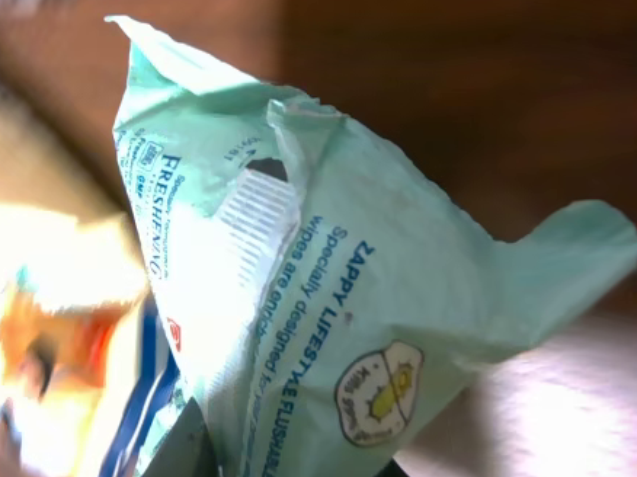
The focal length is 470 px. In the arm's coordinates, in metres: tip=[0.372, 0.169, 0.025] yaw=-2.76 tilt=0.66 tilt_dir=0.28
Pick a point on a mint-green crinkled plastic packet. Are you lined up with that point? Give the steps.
Mint-green crinkled plastic packet: pixel (339, 290)
Where the gripper would land if lowered vertically: (342, 345)
Offset right in the picture ~ 0.018 m
Offset up in the picture ~ 0.036 m
Picture right, in the arm's axes = (cos(yaw), sin(yaw)) = (cos(-2.76), sin(-2.76)) = (-0.928, -0.372)
Picture up, in the arm's axes = (-sin(yaw), cos(yaw)) = (0.372, -0.928)
Move = offset right * picture right + offset up * picture up = 0.018 * (-0.928, -0.372) + 0.036 * (0.372, -0.928) = (-0.003, -0.040) m
New position = tip + move = (0.372, 0.169) + (-0.003, -0.040) = (0.369, 0.129) m
Distance to move = sqrt((-0.003)**2 + (-0.040)**2) = 0.040 m
Lined up (within 0.02 m)? 0.040 >= 0.02, so no
